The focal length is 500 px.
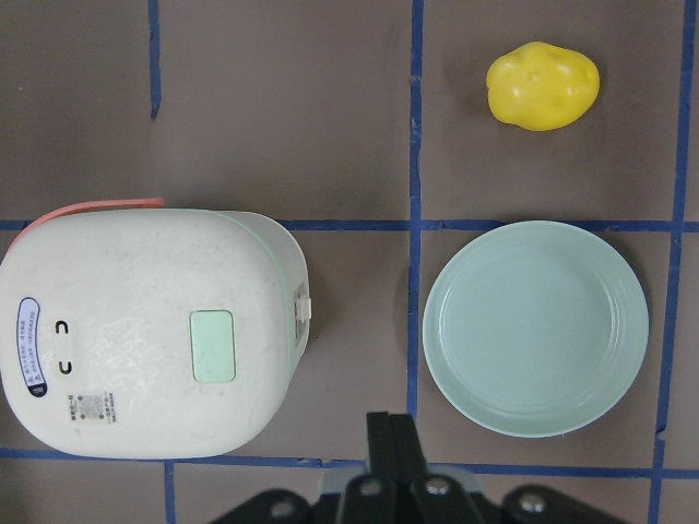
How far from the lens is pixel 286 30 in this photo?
0.462 meters

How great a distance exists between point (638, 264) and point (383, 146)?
0.260 m

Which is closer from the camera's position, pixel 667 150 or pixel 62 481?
pixel 667 150

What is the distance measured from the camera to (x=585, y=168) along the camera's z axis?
1.508 ft

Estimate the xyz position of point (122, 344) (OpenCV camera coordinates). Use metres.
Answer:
(-0.142, 0.052, 0.307)

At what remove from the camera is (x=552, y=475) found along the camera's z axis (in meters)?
0.494

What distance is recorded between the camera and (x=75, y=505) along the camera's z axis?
20.79 inches

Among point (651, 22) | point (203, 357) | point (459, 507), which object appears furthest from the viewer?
point (651, 22)

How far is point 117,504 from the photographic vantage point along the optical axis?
1.721ft

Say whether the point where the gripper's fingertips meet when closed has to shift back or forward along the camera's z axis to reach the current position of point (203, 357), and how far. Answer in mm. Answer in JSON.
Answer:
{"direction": "forward", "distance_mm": 147}

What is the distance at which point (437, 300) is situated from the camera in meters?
0.461

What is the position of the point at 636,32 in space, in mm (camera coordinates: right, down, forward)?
(248, -200, 444)

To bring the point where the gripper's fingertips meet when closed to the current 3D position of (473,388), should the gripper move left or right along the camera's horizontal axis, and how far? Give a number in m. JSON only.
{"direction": "right", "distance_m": 0.099}

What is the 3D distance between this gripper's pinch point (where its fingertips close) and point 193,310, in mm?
183

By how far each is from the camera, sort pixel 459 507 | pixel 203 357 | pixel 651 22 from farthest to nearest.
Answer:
pixel 651 22
pixel 203 357
pixel 459 507

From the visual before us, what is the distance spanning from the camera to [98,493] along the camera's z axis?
52.4 cm

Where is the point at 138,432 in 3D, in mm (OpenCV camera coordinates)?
(-136, 109, 316)

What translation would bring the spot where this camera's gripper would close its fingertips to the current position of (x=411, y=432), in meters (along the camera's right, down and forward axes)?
(0.005, -0.010, -0.016)

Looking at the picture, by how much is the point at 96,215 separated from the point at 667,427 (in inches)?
20.67

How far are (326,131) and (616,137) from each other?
26.4 cm

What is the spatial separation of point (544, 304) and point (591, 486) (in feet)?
0.627

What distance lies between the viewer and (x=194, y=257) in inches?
11.90

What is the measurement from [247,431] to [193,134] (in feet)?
0.952

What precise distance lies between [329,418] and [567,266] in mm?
270

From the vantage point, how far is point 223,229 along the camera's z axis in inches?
12.19

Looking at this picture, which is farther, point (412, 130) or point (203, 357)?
point (412, 130)
